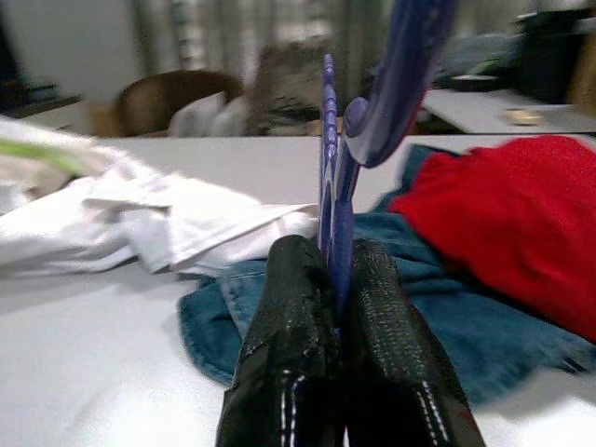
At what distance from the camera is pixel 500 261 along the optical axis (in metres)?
0.27

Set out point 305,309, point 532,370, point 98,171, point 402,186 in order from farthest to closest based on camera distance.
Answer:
point 98,171 → point 402,186 → point 532,370 → point 305,309

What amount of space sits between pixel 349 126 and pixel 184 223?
289 millimetres

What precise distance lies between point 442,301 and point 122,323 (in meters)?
0.25

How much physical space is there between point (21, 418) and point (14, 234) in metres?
0.17

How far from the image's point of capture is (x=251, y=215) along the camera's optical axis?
0.33 m

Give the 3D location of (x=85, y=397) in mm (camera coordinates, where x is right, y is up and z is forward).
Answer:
(-134, -111, 235)

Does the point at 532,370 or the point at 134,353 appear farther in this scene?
the point at 134,353

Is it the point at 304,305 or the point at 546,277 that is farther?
the point at 546,277

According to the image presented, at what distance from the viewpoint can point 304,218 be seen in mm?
323

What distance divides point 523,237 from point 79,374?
0.32 metres

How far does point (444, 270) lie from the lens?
307 mm

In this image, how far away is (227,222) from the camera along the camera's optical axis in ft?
1.07

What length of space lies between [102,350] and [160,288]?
0.242 ft

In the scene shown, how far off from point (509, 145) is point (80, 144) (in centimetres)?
55.1

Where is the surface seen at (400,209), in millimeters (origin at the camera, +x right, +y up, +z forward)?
(94, 11, 345)

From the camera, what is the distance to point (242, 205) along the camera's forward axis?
1.161 feet

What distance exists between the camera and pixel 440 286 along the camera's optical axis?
0.978 feet

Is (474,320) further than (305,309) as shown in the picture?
Yes

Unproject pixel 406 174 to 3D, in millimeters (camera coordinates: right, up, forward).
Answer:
(125, 54, 437)

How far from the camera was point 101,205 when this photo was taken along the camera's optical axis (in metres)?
0.34

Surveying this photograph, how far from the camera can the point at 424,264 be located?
1.005ft

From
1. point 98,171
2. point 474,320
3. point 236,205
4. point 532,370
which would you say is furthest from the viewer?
point 98,171
